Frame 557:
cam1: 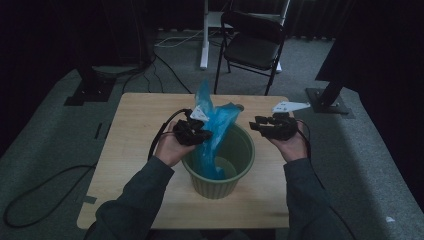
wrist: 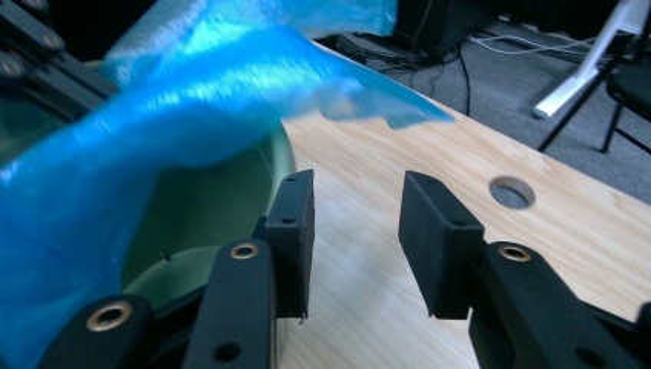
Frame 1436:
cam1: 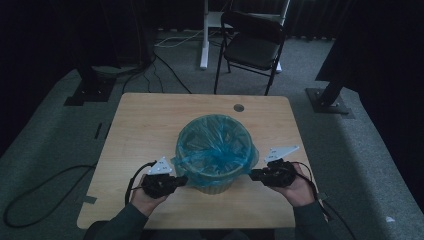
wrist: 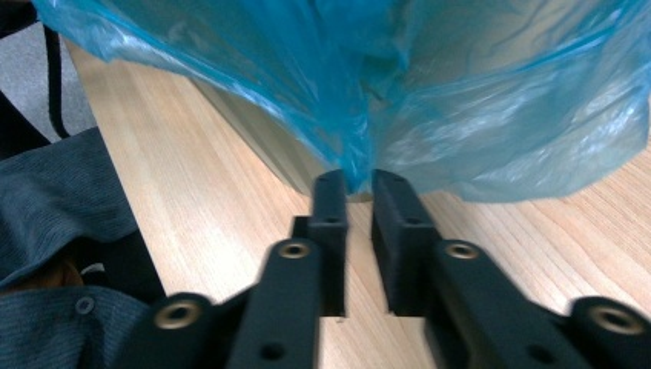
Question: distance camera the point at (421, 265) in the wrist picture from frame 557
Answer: 3.4 inches.

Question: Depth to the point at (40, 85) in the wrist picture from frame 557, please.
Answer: 6.2 inches.

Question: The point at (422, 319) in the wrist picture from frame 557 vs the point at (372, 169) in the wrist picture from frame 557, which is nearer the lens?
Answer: The point at (422, 319) in the wrist picture from frame 557.

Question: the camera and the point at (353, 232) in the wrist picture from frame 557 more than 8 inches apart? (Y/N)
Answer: Y.

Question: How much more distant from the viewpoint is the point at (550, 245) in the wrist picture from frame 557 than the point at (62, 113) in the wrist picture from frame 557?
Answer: 6.8 inches.

